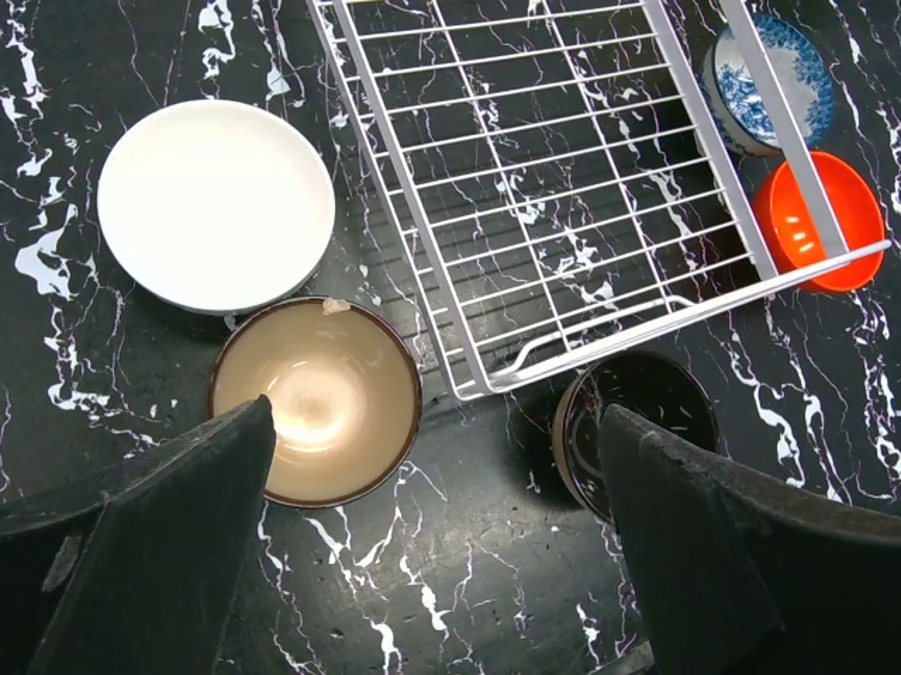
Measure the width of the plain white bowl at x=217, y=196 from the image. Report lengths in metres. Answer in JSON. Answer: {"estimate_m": 0.116}
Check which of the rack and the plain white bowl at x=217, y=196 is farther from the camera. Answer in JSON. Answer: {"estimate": "rack"}
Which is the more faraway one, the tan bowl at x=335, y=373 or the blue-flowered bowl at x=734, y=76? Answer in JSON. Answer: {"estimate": "blue-flowered bowl"}
